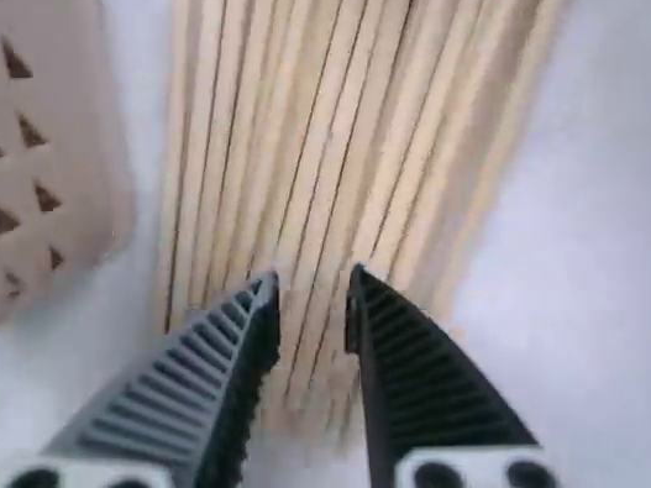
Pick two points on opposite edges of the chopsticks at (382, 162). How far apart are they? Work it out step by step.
True size ≈ 9.6 cm
Edges: (166, 149), (503, 170)
Size in the image = √((503 − 166)² + (170 − 149)²) = 338 px
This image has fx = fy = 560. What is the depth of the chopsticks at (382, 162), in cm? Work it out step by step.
Depth = focal length × true size ÷ size in the image = 560 × 9.6 ÷ 338 = 15.9 cm
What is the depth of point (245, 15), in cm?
15.2
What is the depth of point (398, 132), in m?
0.153
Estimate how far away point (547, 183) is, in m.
0.153
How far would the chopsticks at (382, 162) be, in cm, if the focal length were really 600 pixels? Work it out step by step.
Depth = focal length × true size ÷ size in the image = 600 × 9.6 ÷ 338 = 17.0 cm
